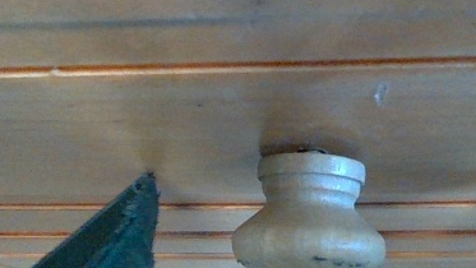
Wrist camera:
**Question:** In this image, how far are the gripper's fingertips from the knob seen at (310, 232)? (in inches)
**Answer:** 0.9in

